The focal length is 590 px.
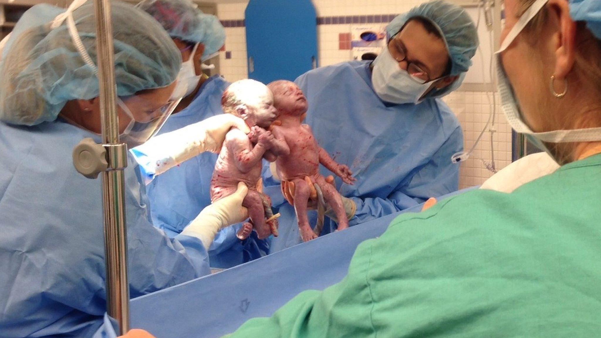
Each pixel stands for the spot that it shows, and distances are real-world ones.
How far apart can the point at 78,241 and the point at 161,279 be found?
25 centimetres

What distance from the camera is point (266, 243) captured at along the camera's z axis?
2.32 meters

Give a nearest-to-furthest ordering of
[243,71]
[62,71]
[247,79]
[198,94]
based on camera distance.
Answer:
[62,71] < [247,79] < [198,94] < [243,71]

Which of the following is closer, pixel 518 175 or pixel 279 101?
pixel 518 175

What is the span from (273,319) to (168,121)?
194cm

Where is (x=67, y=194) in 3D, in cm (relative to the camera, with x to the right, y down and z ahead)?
(-55, 6, 139)

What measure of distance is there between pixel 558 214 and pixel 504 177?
41.5 inches

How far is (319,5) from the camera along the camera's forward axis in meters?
3.80

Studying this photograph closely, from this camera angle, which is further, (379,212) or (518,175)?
(379,212)

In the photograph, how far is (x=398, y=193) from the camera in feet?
8.26

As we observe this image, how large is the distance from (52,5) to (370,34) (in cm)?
236

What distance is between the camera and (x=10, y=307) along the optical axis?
1.31 m

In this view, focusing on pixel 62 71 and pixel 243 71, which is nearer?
pixel 62 71

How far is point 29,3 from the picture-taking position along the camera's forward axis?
2018 mm

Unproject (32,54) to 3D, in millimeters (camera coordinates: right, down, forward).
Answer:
(-648, -276, 1416)

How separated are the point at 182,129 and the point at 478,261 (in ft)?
4.95

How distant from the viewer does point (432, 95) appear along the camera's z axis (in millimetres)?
2654

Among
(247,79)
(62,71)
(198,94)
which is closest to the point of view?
(62,71)

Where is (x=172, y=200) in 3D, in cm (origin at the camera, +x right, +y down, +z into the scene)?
(-51, 13, 236)

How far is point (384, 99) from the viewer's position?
8.65 feet

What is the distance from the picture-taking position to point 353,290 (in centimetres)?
69

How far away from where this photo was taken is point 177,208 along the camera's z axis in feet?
7.68

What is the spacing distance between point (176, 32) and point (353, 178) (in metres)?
0.93
